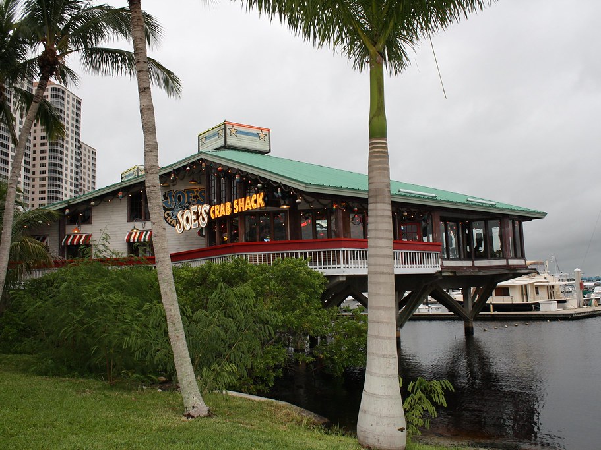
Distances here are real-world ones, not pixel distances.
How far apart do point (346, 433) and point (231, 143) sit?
898 inches

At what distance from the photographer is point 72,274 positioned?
46.4 ft

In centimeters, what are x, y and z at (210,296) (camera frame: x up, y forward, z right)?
(-207, 1398, -258)

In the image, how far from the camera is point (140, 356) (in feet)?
38.6

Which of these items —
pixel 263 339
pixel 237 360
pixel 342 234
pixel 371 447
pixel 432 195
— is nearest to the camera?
pixel 371 447

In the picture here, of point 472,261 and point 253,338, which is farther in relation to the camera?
point 472,261

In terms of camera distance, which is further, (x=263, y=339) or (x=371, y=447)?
(x=263, y=339)

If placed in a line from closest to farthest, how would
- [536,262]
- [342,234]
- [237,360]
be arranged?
[237,360] → [342,234] → [536,262]

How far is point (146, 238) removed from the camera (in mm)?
26483

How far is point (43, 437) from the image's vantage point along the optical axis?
737 centimetres

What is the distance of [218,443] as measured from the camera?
25.4 feet

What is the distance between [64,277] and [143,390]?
14.2 ft

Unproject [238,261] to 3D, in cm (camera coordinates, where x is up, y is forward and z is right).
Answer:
(-121, 1623, -207)

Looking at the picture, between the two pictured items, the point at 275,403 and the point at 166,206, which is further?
the point at 166,206

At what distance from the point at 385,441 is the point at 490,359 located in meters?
21.9

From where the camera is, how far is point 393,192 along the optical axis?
81.5ft

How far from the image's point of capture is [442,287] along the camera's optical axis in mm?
30244

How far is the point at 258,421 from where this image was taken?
1012 cm

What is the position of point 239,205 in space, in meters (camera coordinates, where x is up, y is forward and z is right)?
(0.89, 22.67, -2.86)

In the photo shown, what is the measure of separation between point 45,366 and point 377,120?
36.7 feet

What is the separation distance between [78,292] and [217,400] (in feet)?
15.4

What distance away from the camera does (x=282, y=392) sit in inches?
774

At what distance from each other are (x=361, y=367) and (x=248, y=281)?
1152 centimetres
